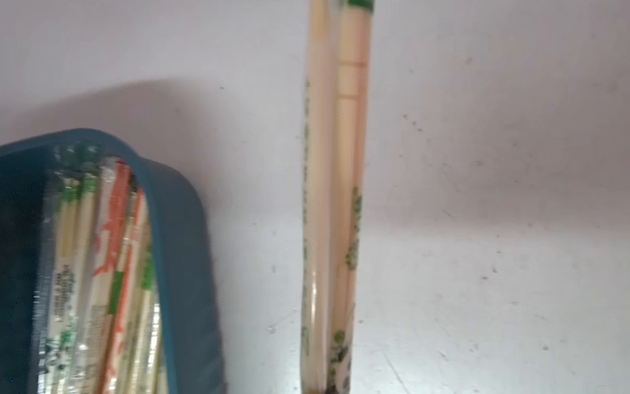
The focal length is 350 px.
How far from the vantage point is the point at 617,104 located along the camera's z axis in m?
0.179

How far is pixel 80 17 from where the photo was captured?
272mm

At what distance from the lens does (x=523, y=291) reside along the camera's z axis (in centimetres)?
18.5

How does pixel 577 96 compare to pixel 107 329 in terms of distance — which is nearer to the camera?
pixel 577 96

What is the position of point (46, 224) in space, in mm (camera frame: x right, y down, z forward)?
(-193, 19, 258)

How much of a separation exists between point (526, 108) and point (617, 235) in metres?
0.075

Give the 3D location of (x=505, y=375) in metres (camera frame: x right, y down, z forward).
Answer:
(0.103, 0.090, 0.185)

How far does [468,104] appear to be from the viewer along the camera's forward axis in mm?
198

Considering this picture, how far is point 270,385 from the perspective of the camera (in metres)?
0.218

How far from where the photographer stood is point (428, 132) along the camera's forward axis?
0.665 feet

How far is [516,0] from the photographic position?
19.5 cm

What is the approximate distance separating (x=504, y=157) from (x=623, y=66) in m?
0.070

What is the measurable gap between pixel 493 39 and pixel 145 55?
0.732ft

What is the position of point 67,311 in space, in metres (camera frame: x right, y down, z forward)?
(-0.169, 0.074, 0.241)

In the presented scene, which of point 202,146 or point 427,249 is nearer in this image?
point 427,249

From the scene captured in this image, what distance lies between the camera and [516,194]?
0.189 metres

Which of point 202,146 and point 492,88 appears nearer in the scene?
point 492,88

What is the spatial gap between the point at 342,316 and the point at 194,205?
154mm

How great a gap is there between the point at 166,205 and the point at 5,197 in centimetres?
15.1

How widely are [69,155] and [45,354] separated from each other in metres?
0.131

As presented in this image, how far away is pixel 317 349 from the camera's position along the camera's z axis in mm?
95
